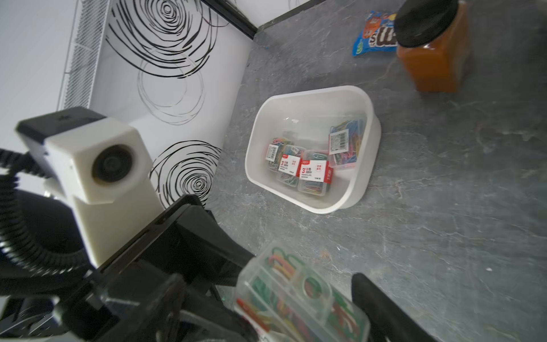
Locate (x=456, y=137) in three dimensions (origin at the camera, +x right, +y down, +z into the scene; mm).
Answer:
(207, -33, 210)

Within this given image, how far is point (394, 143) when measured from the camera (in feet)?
0.838

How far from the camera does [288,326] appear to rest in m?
0.069

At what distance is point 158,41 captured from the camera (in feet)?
1.807

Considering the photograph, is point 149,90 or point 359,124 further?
point 149,90

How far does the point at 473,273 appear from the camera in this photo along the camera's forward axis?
183 mm

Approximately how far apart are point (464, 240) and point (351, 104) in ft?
0.624

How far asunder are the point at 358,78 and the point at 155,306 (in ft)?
1.182

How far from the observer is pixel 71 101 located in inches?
17.14

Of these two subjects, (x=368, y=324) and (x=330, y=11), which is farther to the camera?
(x=330, y=11)

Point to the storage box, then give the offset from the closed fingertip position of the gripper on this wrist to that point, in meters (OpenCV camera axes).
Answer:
(362, 189), offset (0.125, -0.027, 0.159)

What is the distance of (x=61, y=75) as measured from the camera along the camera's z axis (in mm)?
452

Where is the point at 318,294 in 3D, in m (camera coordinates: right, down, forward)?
(0.019, 0.044, 0.073)

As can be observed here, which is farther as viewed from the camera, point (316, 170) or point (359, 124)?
point (316, 170)

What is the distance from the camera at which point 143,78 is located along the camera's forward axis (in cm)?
55.2

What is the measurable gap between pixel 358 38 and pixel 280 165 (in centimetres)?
24.0

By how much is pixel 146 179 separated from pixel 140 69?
56.9 centimetres

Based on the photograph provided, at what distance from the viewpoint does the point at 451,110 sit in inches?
8.54
